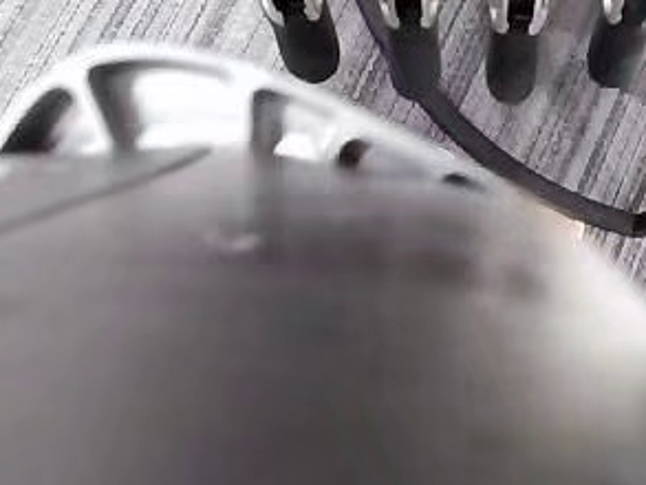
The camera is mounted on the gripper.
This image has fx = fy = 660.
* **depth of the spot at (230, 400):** 11.8cm
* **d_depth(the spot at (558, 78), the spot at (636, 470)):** 47.6cm
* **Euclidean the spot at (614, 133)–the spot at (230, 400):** 55.9cm
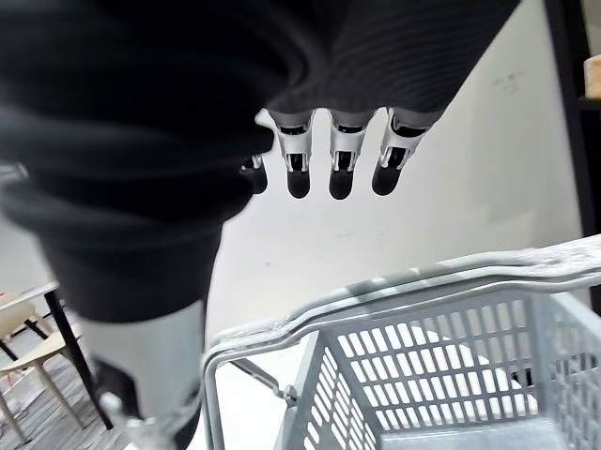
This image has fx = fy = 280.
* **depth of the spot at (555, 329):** 25.8cm
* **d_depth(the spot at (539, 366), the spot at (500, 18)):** 23.1cm
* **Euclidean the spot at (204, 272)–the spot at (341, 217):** 62.3cm
